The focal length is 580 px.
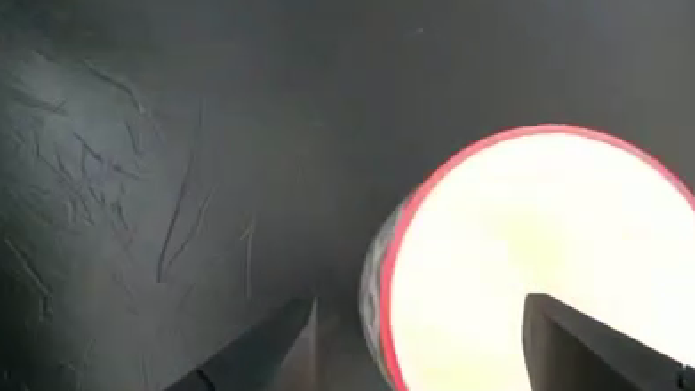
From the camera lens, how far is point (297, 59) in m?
0.238

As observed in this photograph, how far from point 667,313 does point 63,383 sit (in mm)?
201

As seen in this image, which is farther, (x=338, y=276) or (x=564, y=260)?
(x=338, y=276)

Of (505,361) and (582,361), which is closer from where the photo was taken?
(582,361)

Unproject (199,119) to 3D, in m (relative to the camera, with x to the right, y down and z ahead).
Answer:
(-0.058, -0.029, 0.231)

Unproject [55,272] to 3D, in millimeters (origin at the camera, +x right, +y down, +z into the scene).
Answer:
(-109, 29, 217)

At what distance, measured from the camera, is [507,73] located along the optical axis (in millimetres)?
244

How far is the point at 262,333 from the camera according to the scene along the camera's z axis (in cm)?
8.7

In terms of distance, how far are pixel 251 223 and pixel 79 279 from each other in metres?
0.067

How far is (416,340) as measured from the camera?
0.116 metres

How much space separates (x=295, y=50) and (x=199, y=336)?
119 mm

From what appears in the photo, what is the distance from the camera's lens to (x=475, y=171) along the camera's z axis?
0.122 m

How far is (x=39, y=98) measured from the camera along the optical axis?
0.226 m

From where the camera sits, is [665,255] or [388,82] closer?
[665,255]

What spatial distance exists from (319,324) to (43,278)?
104 millimetres

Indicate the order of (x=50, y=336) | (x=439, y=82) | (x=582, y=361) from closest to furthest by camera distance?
1. (x=582, y=361)
2. (x=50, y=336)
3. (x=439, y=82)

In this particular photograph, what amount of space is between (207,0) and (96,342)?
5.51 inches

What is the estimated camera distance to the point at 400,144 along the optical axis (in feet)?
0.773

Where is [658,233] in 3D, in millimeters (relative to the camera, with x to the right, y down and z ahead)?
(69, 8, 124)

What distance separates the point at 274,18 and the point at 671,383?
20.9cm

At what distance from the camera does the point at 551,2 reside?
251 millimetres

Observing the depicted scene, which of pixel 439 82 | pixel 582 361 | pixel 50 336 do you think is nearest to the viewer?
pixel 582 361

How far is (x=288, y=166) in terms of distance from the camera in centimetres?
23.1
